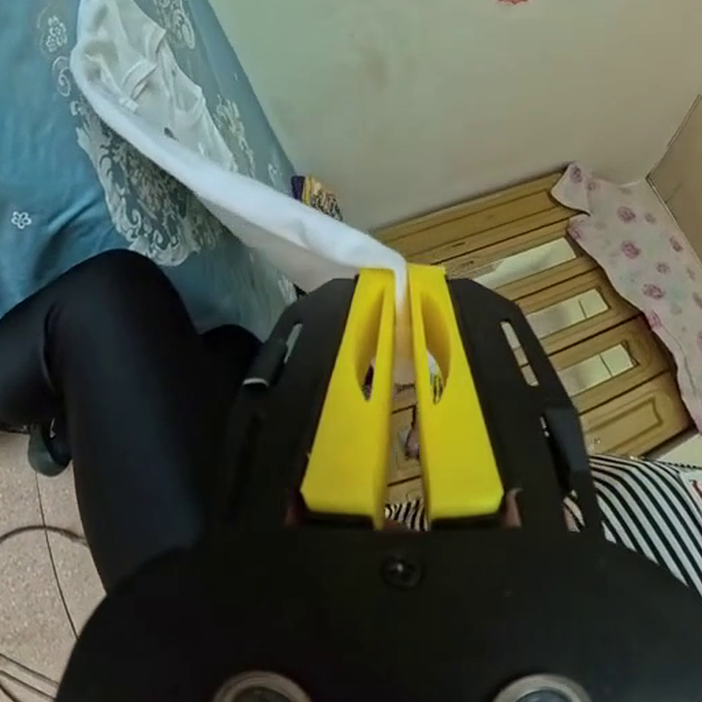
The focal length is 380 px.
The point at (x=299, y=81) appears at a camera distance of 1.75 m.
The point at (x=645, y=317) appears at a camera distance of 2.50 m.
The point at (x=620, y=171) appears at a camera distance of 3.06 m.
The point at (x=699, y=141) appears at a camera distance of 2.23 m.
The point at (x=226, y=77) appears at a camera distance of 1.31 m.
The point at (x=298, y=163) appears at a camera distance of 2.35 m.
Judging by eye, the point at (x=697, y=234) is 2.63 m from the camera.
